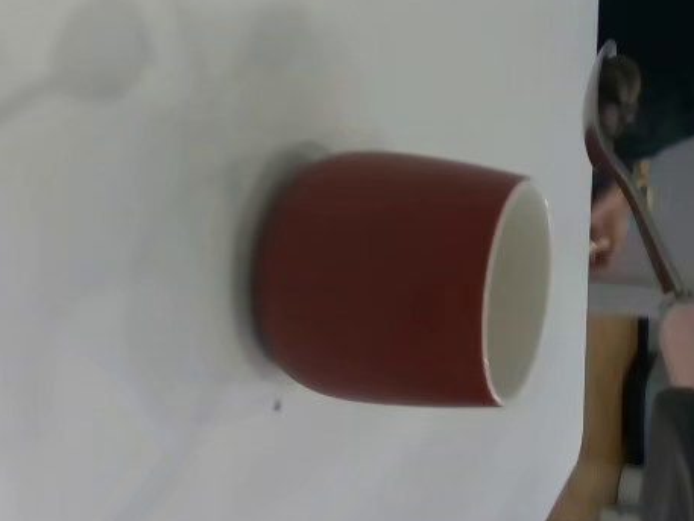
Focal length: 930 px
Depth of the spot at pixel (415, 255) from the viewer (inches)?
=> Roughly 11.6 inches.
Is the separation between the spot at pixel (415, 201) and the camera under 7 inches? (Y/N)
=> N
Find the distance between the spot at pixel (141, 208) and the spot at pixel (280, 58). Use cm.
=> About 9.0 centimeters, straight-line.
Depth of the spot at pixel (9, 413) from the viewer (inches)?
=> Estimated at 9.6 inches.
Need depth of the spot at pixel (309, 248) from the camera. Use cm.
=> Roughly 30.8 centimeters from the viewpoint.
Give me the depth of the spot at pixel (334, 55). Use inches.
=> 14.7 inches.
